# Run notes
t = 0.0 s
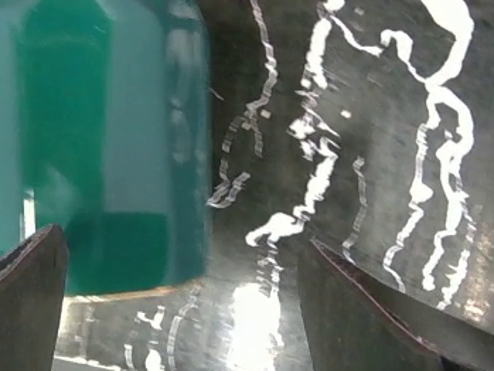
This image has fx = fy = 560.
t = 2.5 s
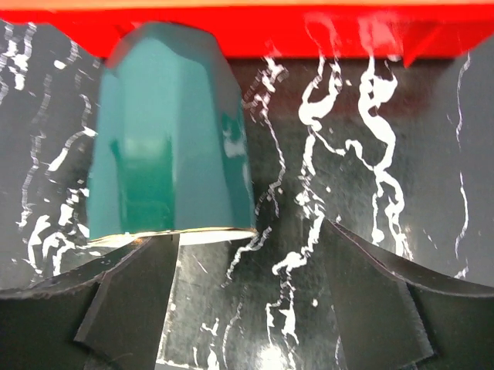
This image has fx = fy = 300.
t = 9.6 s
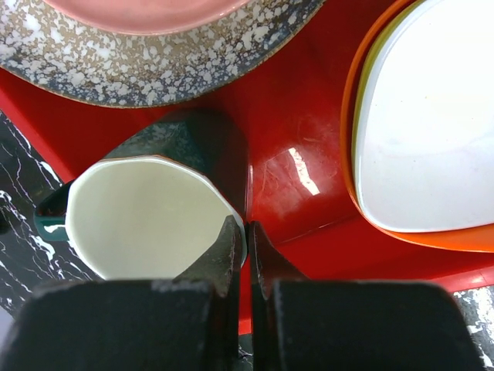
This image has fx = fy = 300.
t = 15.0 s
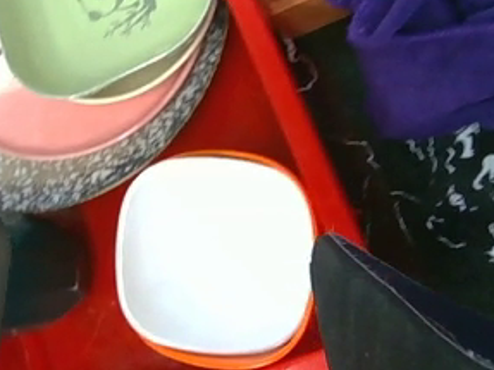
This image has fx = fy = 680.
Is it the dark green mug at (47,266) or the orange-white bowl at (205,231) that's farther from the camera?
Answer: the dark green mug
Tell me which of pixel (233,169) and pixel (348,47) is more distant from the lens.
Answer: pixel (348,47)
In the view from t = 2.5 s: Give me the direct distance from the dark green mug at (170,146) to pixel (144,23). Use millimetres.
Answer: 71 millimetres
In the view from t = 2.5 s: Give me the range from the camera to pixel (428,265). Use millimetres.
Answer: 191 millimetres
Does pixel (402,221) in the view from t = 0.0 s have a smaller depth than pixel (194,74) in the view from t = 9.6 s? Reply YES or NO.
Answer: NO
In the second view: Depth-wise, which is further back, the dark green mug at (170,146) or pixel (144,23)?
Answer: pixel (144,23)
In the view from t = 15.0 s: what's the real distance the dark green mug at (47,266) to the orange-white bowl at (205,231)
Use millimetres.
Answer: 119 millimetres
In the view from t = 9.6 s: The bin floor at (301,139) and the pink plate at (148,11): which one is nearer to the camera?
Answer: the pink plate
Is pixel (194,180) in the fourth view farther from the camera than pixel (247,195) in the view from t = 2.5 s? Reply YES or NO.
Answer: YES
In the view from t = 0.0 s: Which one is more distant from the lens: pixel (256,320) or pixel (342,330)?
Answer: pixel (256,320)
